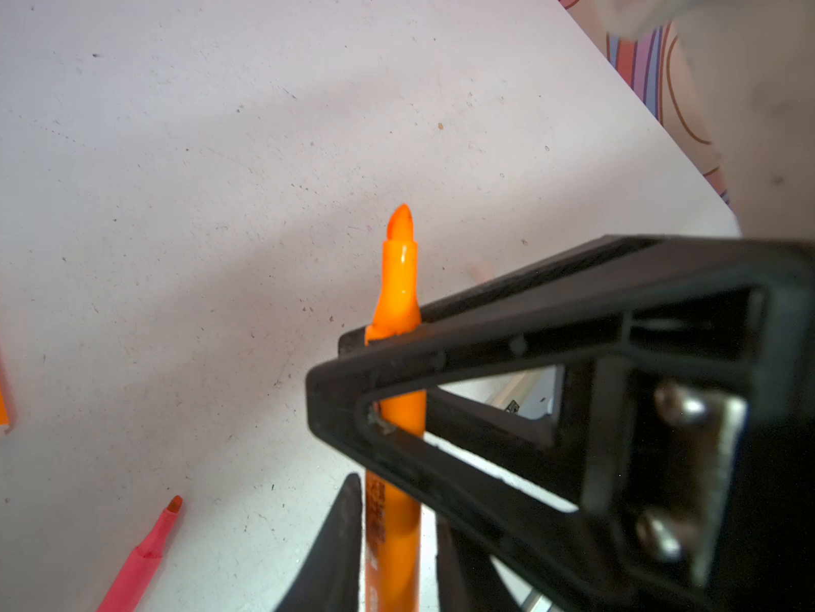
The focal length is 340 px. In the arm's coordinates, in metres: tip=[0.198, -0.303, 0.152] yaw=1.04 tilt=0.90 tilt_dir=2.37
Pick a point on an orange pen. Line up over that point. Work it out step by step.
Orange pen: at (391, 506)
Spot straight below the gripper: (394, 498)
Gap right in the image ≈ -0.004 m
Gap up in the image ≈ -0.001 m
Image right, in the arm's axes = (cos(yaw), sin(yaw)) = (cos(1.04), sin(1.04)) = (0.506, 0.862)
Image up, in the arm's axes = (-sin(yaw), cos(yaw)) = (-0.862, 0.506)
Move = gap right × image right + gap up × image up = -0.004 × (0.506, 0.862) + (-0.001) × (-0.862, 0.506) = (-0.001, -0.004) m
Target = tip + move = (0.198, -0.303) + (-0.001, -0.004) = (0.197, -0.307) m
Distance to move = √((-0.001)² + (-0.004)²) = 0.004 m
Lined up to begin with (within 0.02 m)? 0.004 < 0.02, so yes
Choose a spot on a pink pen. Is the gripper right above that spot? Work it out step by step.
Pink pen: at (134, 579)
Spot straight below the gripper: (394, 498)
Gap right in the image ≈ -0.096 m
Gap up in the image ≈ -0.042 m
Image right, in the arm's axes = (cos(yaw), sin(yaw)) = (cos(1.04), sin(1.04)) = (0.506, 0.862)
Image up, in the arm's axes = (-sin(yaw), cos(yaw)) = (-0.862, 0.506)
Move = gap right × image right + gap up × image up = -0.096 × (0.506, 0.862) + (-0.042) × (-0.862, 0.506) = (-0.012, -0.104) m
Target = tip + move = (0.198, -0.303) + (-0.012, -0.104) = (0.186, -0.407) m
Distance to move = √((-0.012)² + (-0.104)²) = 0.105 m
Lined up (within 0.02 m)? 0.105 ≥ 0.02, so no
